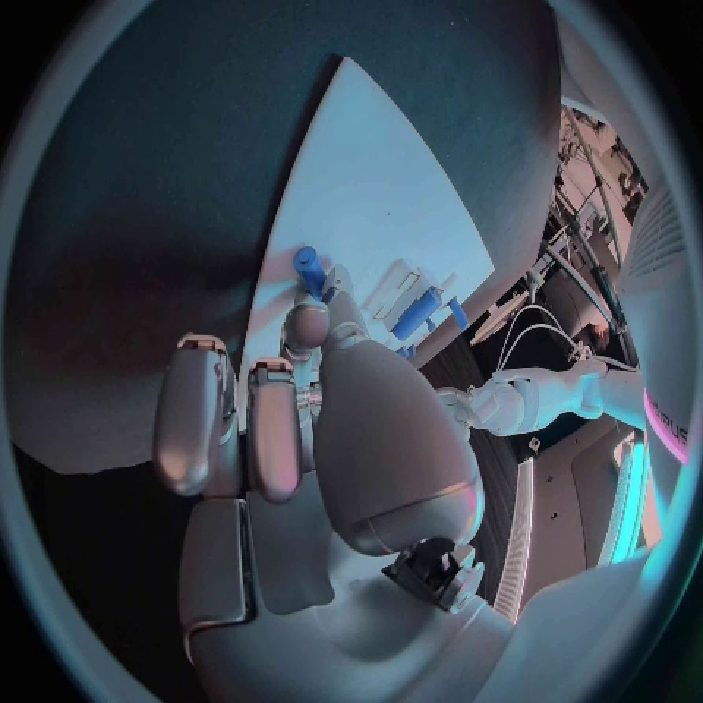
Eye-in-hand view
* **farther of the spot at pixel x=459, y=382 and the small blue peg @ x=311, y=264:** the spot at pixel x=459, y=382
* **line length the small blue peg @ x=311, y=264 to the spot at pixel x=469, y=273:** 255 millimetres
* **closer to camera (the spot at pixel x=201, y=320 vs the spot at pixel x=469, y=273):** the spot at pixel x=201, y=320
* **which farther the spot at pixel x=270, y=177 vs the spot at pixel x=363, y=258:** the spot at pixel x=363, y=258
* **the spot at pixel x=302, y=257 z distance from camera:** 104 millimetres
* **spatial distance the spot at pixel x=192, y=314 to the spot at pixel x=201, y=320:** 8 millimetres
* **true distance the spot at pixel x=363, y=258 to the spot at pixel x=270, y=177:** 80 millimetres
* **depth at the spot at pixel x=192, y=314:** 100 millimetres
